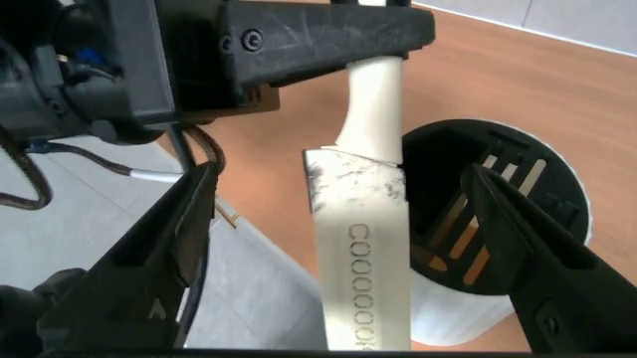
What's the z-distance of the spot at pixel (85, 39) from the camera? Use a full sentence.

From the viewpoint of this photo, the spot at pixel (85, 39) is 145 millimeters away.

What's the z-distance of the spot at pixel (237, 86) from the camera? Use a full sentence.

From the viewpoint of this photo, the spot at pixel (237, 86) is 130 millimeters away.

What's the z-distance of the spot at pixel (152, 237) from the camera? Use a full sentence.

From the viewpoint of this photo, the spot at pixel (152, 237) is 89 millimeters away.

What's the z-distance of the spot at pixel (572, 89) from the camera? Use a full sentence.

From the viewpoint of this photo, the spot at pixel (572, 89) is 549 millimeters away.

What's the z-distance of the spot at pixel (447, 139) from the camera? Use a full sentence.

From the viewpoint of this photo, the spot at pixel (447, 139) is 270 millimeters away.

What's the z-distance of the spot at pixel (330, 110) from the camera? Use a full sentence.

From the viewpoint of this photo, the spot at pixel (330, 110) is 616 millimeters away.

